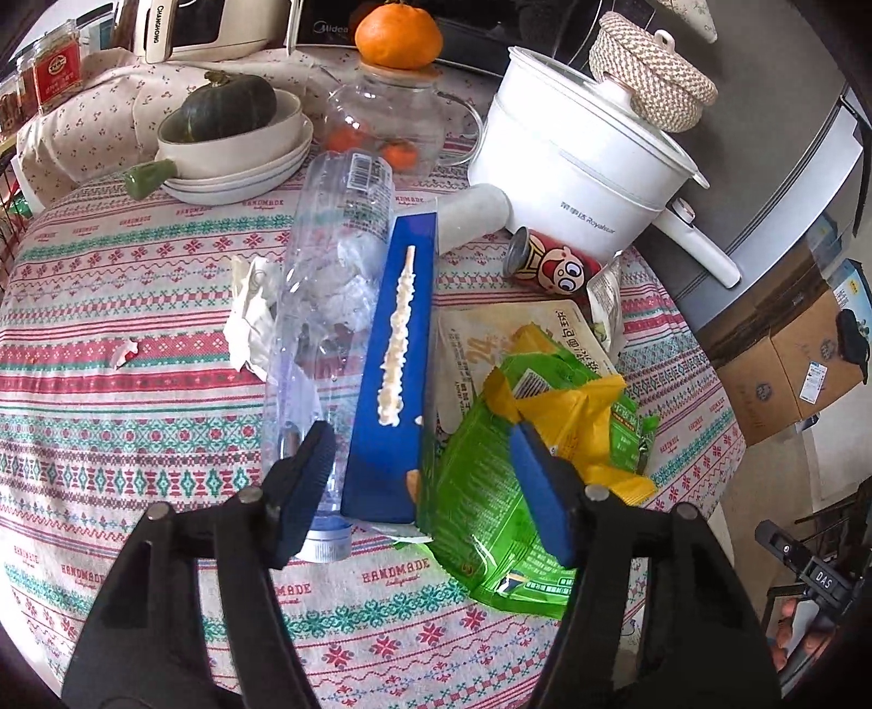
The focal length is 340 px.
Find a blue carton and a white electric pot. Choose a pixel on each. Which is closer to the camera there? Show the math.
Blue carton: pixel (397, 349), depth ≈ 12.5 cm
White electric pot: pixel (577, 158), depth ≈ 22.9 cm
Compare the depths: 12.5 < 22.9
Closer to the camera: blue carton
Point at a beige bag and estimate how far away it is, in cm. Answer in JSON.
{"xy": [506, 332], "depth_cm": 25.4}
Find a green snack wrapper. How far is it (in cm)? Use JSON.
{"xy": [480, 501], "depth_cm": 18.9}
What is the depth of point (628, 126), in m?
0.18
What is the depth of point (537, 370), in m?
0.22
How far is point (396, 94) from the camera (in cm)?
25.7
